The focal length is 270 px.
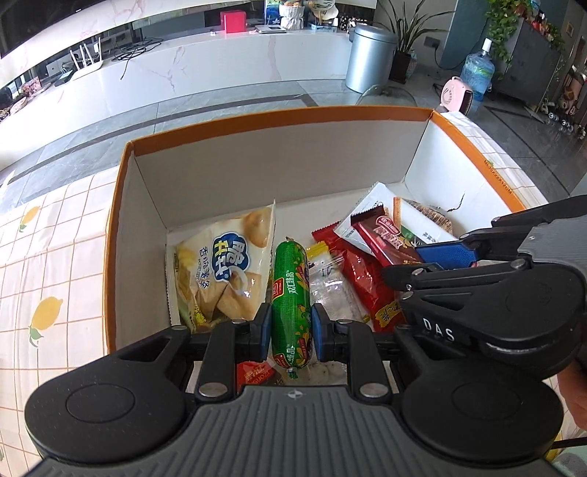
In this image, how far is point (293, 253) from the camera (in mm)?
164

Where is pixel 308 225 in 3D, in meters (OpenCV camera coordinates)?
(0.014, -0.020, 0.276)

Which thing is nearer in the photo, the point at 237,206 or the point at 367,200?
the point at 367,200

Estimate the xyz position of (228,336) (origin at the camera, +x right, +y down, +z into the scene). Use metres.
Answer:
(-0.024, 0.032, 0.091)

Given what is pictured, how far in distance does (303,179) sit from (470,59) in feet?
7.595

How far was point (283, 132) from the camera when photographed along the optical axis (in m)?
0.212

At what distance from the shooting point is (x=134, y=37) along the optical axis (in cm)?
100.1

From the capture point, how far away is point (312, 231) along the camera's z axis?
0.895 ft

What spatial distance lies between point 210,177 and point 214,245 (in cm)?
7.1

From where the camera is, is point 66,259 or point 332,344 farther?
point 66,259

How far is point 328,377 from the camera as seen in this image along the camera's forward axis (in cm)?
18.9

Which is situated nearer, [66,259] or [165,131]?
[165,131]

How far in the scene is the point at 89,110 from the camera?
102.5cm

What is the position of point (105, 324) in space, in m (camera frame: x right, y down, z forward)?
(-0.084, 0.035, 0.096)

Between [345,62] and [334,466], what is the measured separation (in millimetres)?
1760

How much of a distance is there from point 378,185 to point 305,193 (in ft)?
0.275

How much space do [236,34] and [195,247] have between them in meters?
1.438

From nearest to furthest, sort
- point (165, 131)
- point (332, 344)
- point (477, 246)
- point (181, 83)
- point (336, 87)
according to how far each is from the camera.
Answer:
point (332, 344)
point (477, 246)
point (165, 131)
point (181, 83)
point (336, 87)

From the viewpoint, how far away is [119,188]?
146mm

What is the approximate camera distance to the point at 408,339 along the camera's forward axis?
0.287 feet

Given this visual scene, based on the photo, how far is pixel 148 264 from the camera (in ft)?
0.596

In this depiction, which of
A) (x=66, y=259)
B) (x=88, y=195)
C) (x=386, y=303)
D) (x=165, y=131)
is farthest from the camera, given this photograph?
(x=88, y=195)

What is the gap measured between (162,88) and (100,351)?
1.424m
